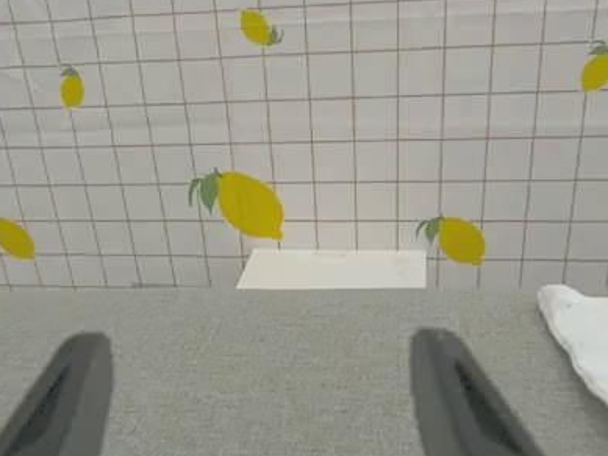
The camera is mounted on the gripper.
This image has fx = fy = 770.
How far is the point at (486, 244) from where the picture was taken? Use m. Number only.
0.980

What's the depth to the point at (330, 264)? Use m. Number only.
0.976

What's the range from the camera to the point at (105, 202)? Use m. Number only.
1.021

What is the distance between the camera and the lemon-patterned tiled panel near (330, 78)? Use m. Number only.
0.916

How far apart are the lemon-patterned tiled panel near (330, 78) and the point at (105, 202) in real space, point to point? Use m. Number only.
0.342

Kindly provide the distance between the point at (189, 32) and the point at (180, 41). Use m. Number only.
0.016

